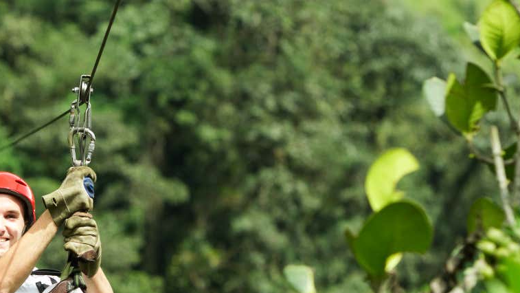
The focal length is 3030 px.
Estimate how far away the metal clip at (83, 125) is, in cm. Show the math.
Edges: (82, 75), (81, 166)
Real size ~ 28.5 cm
Size in the image = sqrt((82 - 81)**2 + (166 - 75)**2) = 91 px
Depth = focal length * real size / size in the image = 3030 * 28.5 / 91 = 949.0 cm
